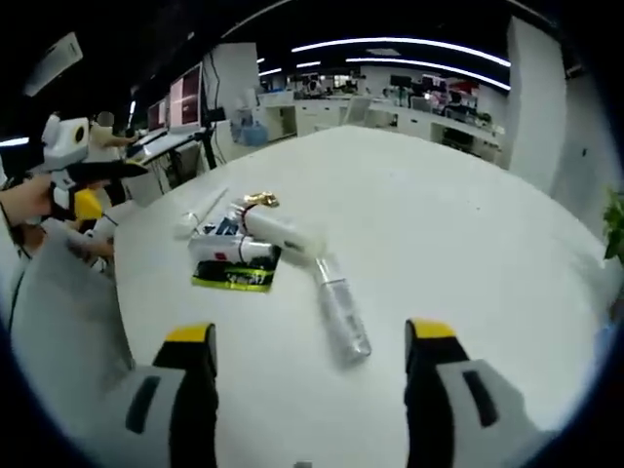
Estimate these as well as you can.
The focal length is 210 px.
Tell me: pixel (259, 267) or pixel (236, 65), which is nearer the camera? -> pixel (259, 267)
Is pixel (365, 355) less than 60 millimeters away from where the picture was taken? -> Nope.
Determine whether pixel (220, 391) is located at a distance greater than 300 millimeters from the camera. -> Nope.
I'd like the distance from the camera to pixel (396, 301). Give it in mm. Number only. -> 206
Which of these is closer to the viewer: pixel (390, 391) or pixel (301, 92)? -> pixel (390, 391)
